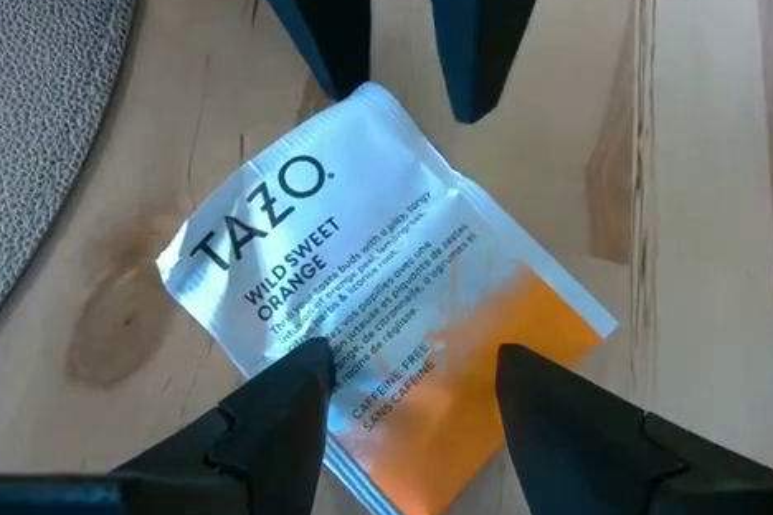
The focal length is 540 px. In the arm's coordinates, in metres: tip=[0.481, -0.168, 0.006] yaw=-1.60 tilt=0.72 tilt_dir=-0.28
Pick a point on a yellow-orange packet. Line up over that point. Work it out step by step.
Yellow-orange packet: at (349, 246)
Going straight down, the gripper lands at: (423, 370)
Gap right in the picture ≈ -0.016 m
Gap up in the picture ≈ 0.026 m
Picture right, in the arm's axes = (cos(yaw), sin(yaw)) = (cos(-1.60), sin(-1.60)) = (-0.029, -1.000)
Picture up, in the arm's axes = (-sin(yaw), cos(yaw)) = (1.000, -0.029)
Move = gap right × picture right + gap up × picture up = -0.016 × (-0.029, -1.000) + 0.026 × (1.000, -0.029) = (0.026, 0.015) m
New position = tip + move = (0.481, -0.168) + (0.026, 0.015) = (0.507, -0.153) m
Distance to move = √(0.026² + 0.015²) = 0.030 m
Lined up already (within 0.02 m)? 0.030 ≥ 0.02, so no
